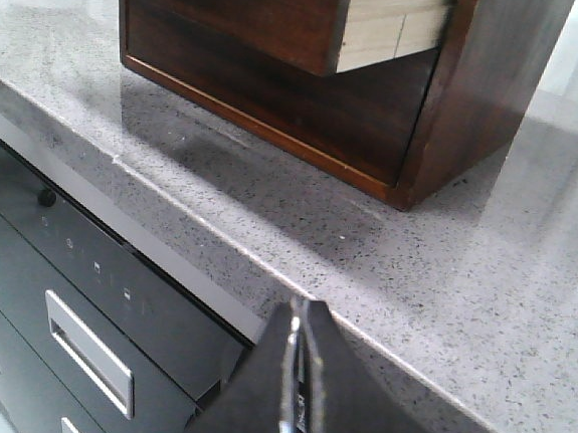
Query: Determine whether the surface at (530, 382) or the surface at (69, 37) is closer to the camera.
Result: the surface at (530, 382)
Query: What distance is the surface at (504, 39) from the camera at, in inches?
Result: 13.5 inches
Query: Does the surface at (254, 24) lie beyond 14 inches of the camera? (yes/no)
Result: no
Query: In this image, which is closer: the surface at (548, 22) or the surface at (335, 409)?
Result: the surface at (335, 409)
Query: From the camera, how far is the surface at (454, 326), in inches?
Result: 10.4 inches
